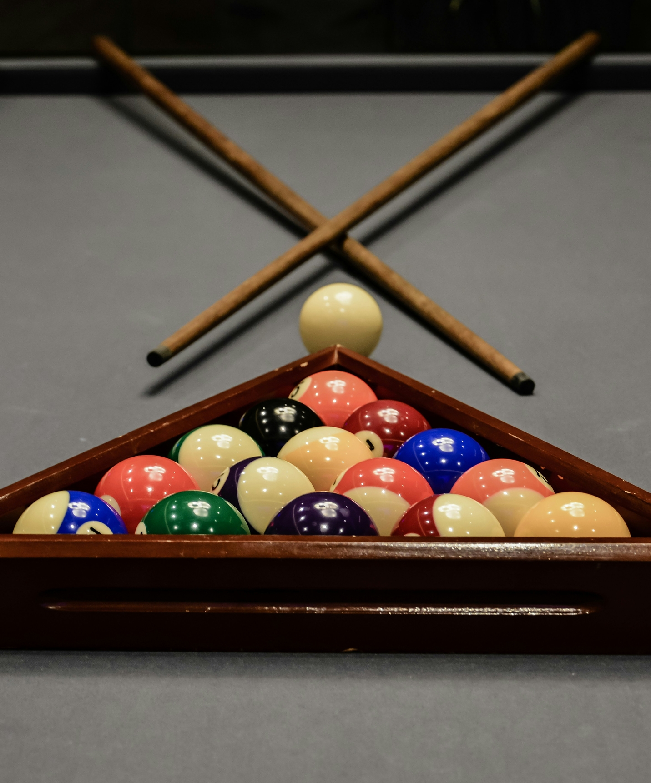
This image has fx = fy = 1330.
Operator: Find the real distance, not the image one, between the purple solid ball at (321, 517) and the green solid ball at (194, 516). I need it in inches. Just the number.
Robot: 2.6
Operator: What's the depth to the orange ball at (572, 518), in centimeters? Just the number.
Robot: 67.5
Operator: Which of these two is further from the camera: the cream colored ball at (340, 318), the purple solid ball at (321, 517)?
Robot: cream colored ball
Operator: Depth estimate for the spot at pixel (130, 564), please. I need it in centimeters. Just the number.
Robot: 63.3
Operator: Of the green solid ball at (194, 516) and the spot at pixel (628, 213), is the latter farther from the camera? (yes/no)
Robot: yes
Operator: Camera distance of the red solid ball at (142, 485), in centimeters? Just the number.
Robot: 72.4
